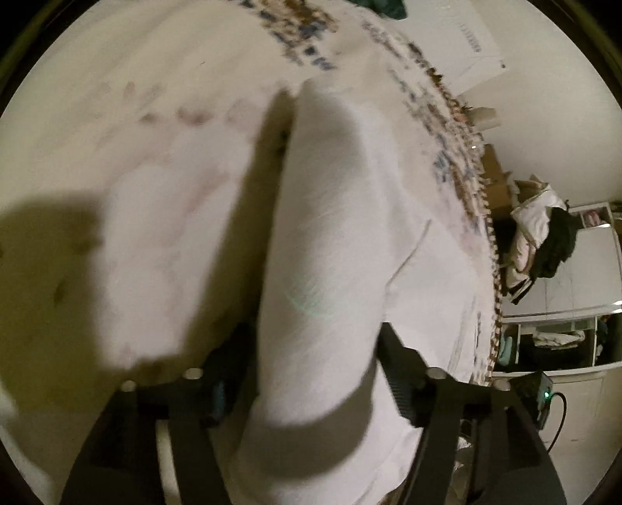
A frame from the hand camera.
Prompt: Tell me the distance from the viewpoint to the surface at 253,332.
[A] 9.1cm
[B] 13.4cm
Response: [A] 9.1cm

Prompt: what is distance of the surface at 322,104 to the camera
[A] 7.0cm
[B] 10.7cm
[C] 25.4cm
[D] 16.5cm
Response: [B] 10.7cm

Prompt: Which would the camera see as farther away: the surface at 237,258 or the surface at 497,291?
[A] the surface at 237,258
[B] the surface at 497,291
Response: [B] the surface at 497,291

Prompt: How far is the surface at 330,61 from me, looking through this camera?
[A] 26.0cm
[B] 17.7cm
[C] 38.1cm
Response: [B] 17.7cm

